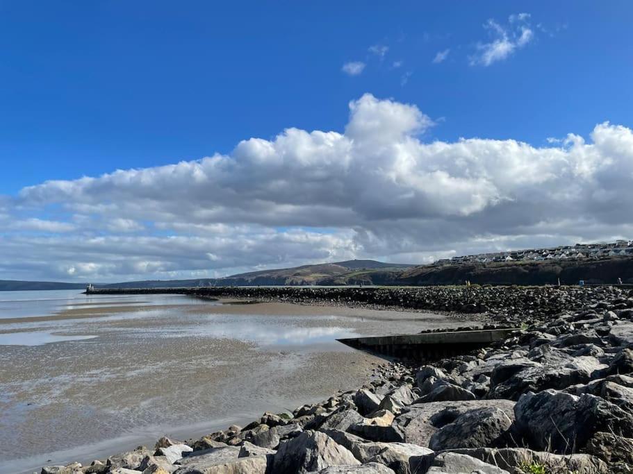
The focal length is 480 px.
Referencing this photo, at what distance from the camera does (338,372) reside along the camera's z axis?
45.9ft

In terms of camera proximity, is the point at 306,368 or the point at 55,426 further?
the point at 306,368

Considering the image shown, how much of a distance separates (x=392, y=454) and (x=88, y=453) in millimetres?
6159

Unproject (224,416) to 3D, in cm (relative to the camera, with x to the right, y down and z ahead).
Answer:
(-187, 368, 976)

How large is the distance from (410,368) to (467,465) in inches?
470

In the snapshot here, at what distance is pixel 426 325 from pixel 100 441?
67.4 feet

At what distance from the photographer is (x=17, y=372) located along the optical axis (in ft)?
47.9

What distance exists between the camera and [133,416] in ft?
32.5

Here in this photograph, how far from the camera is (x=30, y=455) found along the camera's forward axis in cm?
785

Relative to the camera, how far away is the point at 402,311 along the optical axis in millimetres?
39250

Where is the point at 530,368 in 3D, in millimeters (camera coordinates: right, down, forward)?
(2838, 1751, 6336)

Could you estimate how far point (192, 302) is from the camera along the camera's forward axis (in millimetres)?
61812

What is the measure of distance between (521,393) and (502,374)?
3.90 ft

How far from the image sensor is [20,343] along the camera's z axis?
21.5m

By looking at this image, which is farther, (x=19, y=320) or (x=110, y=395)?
(x=19, y=320)

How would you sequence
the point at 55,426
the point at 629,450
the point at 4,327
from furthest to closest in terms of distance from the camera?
1. the point at 4,327
2. the point at 55,426
3. the point at 629,450

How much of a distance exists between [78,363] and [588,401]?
15.9 m

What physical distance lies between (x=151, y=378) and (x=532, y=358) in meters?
9.87

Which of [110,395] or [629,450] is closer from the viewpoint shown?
[629,450]

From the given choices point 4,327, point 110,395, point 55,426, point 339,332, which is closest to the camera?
point 55,426

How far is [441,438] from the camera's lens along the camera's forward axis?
14.5 ft

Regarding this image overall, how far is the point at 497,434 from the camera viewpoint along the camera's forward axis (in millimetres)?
4293

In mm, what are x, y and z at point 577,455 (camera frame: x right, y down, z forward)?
(1876, 1572, 3432)
